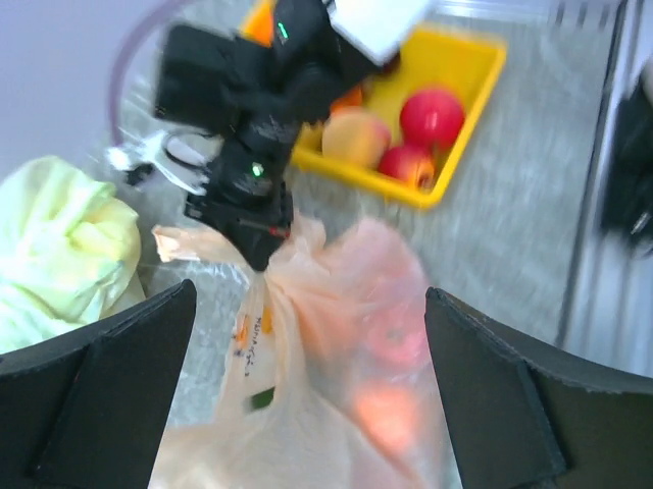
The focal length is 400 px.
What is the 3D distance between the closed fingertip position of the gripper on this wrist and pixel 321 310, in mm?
239

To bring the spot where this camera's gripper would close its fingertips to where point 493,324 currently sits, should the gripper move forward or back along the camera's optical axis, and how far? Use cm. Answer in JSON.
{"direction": "back", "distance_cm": 4.3}

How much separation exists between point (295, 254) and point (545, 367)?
1.043 feet

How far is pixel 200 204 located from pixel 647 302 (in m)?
0.466

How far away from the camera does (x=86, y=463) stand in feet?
0.276

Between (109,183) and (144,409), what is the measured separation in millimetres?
399

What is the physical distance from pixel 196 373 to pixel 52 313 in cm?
16.7

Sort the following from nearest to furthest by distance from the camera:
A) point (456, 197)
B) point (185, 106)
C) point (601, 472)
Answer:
point (601, 472), point (185, 106), point (456, 197)

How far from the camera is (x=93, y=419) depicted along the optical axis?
0.282 feet

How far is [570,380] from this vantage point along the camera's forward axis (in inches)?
2.63

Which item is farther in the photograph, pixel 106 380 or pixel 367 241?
pixel 367 241

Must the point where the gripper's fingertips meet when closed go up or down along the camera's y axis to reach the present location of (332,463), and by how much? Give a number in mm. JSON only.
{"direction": "down", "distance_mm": 158}

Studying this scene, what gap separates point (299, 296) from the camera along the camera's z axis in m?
0.390

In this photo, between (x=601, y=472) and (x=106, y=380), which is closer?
(x=601, y=472)

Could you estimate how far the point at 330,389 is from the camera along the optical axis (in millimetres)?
379

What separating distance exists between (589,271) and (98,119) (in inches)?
28.69

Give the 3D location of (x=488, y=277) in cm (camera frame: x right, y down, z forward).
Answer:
(18.8, 3.5, 45.8)

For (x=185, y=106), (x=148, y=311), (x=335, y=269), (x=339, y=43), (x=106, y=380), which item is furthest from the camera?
(x=335, y=269)

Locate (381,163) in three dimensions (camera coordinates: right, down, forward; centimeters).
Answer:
(6.7, -10.1, 48.0)

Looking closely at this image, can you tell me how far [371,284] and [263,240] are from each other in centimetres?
11.2

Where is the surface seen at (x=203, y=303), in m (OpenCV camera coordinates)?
(-0.154, 0.071, 0.506)

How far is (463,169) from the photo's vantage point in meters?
0.513

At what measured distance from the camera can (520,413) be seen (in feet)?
0.253

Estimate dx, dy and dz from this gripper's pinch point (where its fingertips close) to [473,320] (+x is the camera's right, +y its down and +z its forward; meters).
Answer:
(0.046, 0.002, -0.041)

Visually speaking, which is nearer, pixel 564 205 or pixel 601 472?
pixel 601 472

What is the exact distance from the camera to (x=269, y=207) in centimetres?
37.1

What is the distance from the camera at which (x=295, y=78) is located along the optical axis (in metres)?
0.261
